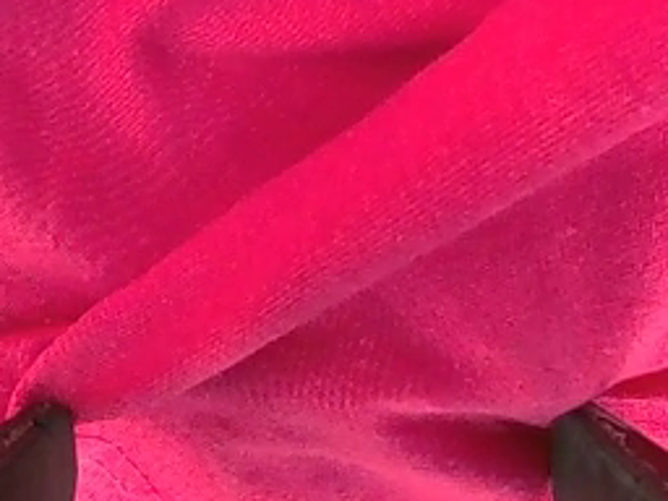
What's the spatial distance between the spot at pixel (317, 350) and the spot at pixel (559, 16) (cm)? Round it. Write numbers in words.
Answer: Five centimetres.
Based on this photo, what's the distance between the spot at pixel (220, 264) and the spot at pixel (470, 189) (cm)? Round it. Write numbers in words.
Answer: Three centimetres.
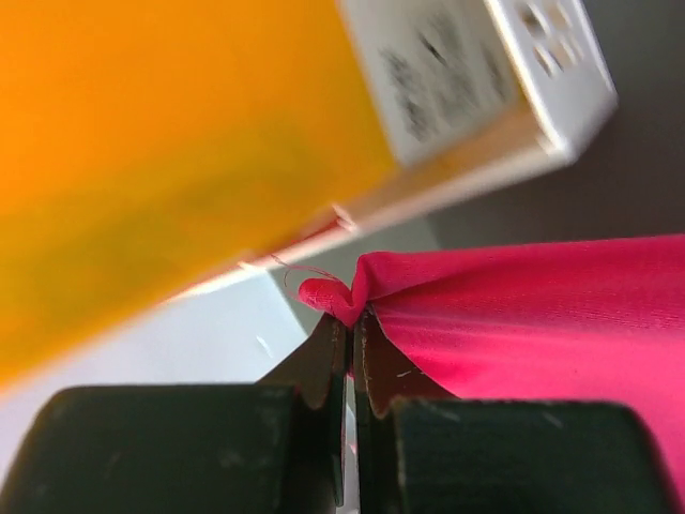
What's the spatial distance between the spot at pixel (452, 278) and the spot at pixel (333, 142) (cm)? Round it. Write numbers in words.
Answer: Six centimetres.
Based on this photo, what's the distance between the spot at pixel (375, 149) and the spot at pixel (369, 386) (cm)? Round it. Write numbers in words.
Answer: Eight centimetres.
